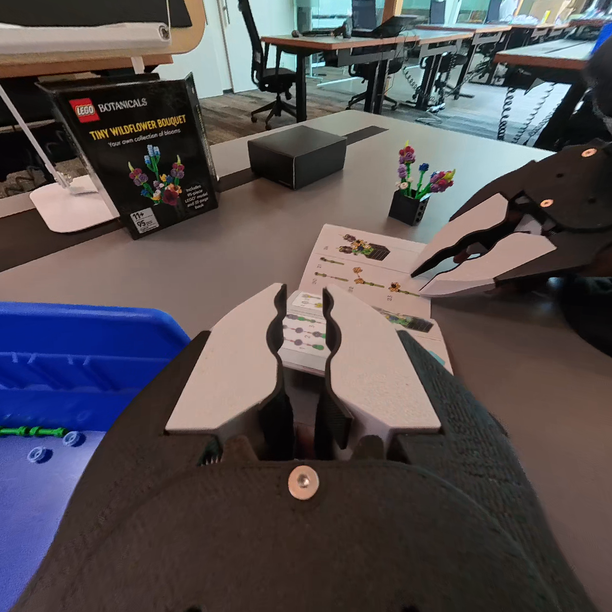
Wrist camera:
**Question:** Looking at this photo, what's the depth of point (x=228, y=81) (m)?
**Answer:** 4.061 m

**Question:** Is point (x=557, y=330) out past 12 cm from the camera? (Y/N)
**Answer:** Y

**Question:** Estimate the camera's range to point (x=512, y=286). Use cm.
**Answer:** 25.0 cm

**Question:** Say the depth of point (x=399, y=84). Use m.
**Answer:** 4.152 m

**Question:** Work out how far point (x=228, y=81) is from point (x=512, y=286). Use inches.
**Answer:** 212.1 in

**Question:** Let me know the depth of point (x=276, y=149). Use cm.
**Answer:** 36.7 cm

